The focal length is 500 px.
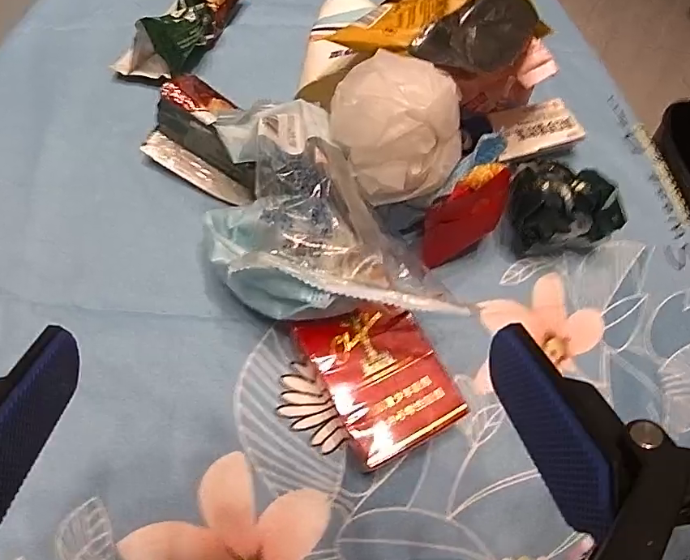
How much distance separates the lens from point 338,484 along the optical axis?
0.226 meters

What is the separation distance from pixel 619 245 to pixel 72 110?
0.401 m

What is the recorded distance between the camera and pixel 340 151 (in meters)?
0.231

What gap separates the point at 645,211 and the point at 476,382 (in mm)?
205

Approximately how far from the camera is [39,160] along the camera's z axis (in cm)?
27.9

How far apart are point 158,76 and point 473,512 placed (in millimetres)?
339

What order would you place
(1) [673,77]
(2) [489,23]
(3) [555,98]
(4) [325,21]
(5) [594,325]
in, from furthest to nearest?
(1) [673,77]
(3) [555,98]
(4) [325,21]
(5) [594,325]
(2) [489,23]

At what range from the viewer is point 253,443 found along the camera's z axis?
0.229 metres

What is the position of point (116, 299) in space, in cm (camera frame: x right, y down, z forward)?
(-12.1, 1.4, 24.8)

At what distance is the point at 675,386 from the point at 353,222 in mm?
246

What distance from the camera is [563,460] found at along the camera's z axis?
8.3 centimetres

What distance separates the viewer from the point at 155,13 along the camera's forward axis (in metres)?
0.363

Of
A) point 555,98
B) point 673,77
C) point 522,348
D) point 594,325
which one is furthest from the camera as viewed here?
point 673,77

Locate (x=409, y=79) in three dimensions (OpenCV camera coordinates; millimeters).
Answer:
(32, -93, 221)

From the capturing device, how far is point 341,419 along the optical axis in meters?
0.225

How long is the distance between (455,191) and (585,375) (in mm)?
141

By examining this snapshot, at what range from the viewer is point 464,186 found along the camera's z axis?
0.234 meters

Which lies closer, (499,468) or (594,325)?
(499,468)

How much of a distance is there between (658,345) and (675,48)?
5.250 ft

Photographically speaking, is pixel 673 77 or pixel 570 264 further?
pixel 673 77

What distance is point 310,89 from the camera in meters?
0.307

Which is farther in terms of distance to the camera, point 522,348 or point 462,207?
point 462,207

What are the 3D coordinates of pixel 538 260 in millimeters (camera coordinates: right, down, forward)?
(123, -9, 301)
